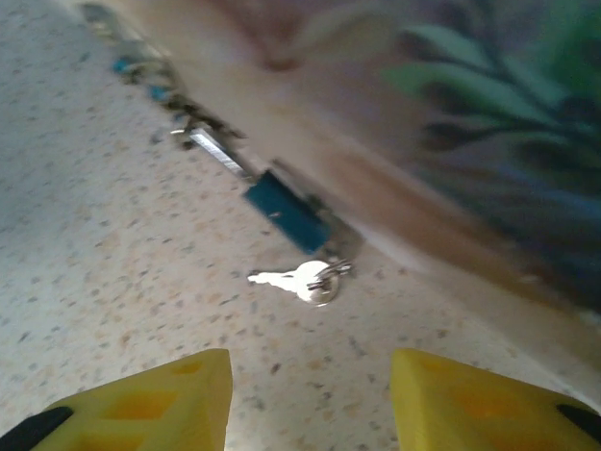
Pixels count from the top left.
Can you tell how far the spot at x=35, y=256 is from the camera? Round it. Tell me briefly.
From where the picture was taken, the spot at x=35, y=256 is about 15cm away.
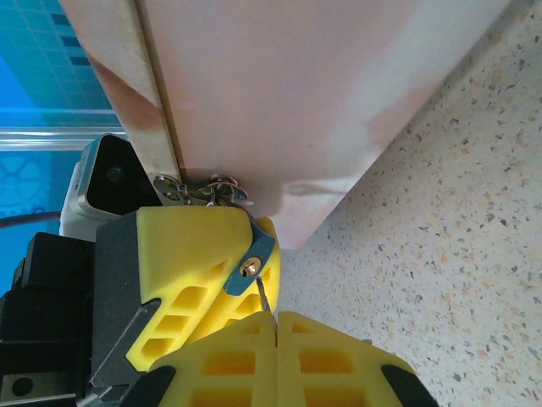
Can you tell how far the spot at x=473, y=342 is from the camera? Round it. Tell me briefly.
From where the picture was taken, the spot at x=473, y=342 is about 13cm away.
